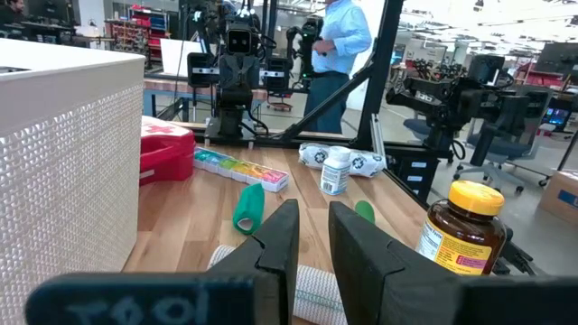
If a torch held at the camera lights two identical objects, which ends up lit more weakly, the green roll at (247, 217) or the pale bandage roll at (318, 307)?

The green roll.

Would the pale bandage roll at (318, 307) need a longer hook than the green roll at (247, 217) to pull it in to the camera?

No.

